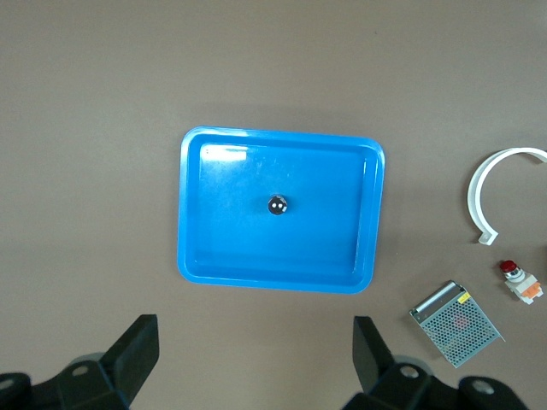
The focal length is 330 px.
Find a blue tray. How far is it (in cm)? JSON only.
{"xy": [192, 256], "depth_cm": 57.9}
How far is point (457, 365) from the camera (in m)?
0.588
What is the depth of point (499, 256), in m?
0.594
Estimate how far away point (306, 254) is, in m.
0.589
